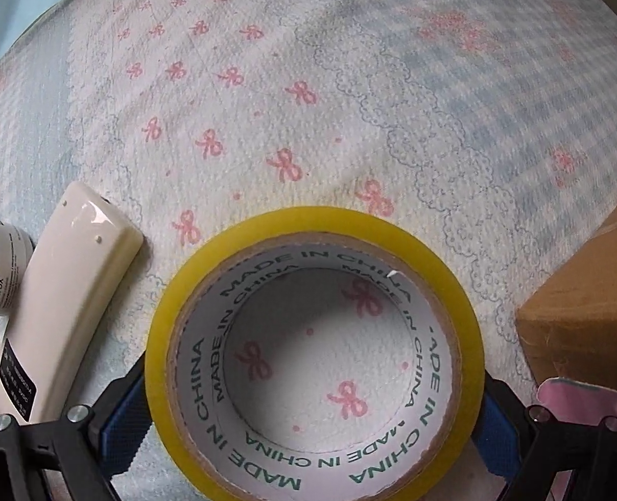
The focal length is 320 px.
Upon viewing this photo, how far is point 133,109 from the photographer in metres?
0.14

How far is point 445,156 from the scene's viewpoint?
121mm

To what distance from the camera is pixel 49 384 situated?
3.89 inches

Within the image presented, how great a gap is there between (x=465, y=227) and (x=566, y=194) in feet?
0.22

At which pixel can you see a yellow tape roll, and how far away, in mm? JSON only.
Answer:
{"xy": [464, 316], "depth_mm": 73}

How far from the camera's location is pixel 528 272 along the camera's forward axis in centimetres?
10.8

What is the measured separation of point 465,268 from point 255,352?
87 millimetres

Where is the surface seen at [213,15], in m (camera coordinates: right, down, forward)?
(-0.061, -0.153, 0.155)

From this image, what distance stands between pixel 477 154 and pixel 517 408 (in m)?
0.10

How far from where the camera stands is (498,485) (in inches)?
3.53

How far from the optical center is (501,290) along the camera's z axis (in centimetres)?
10.8

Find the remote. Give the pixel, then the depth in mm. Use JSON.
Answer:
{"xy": [70, 286], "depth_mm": 107}

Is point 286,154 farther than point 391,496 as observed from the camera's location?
Yes

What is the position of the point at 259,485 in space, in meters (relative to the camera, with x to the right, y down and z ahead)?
(-0.015, 0.070, 0.074)

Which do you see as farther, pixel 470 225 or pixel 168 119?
pixel 168 119

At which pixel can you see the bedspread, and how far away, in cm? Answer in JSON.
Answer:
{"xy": [305, 61], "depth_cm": 13.7}

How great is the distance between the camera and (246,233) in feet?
0.27

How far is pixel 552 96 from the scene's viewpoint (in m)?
0.12

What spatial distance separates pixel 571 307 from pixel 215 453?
11.8 centimetres

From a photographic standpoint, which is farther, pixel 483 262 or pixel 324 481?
pixel 483 262
